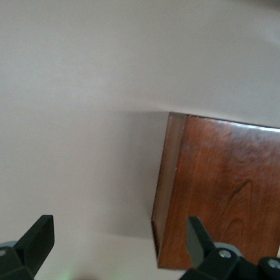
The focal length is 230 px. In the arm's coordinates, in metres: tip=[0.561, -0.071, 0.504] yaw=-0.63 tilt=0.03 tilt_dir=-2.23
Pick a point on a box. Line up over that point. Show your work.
Box: at (226, 186)
Going straight down, the gripper lands at: (131, 143)
Gap right in the picture ≈ 0.199 m
Gap up in the picture ≈ -0.069 m
Picture right, in the arm's axes = (cos(yaw), sin(yaw)) = (cos(-0.63), sin(-0.63)) = (0.808, -0.589)
Picture up, in the arm's axes = (-sin(yaw), cos(yaw)) = (0.589, 0.808)
Move = gap right × picture right + gap up × picture up = 0.199 × (0.808, -0.589) + (-0.069) × (0.589, 0.808) = (0.120, -0.173) m
New position = tip + move = (0.561, -0.071) + (0.120, -0.173) = (0.681, -0.244) m
Distance to move = √(0.120² + (-0.173)²) = 0.211 m
Lined up before the move (within 0.02 m)? 0.211 ≥ 0.02, so no
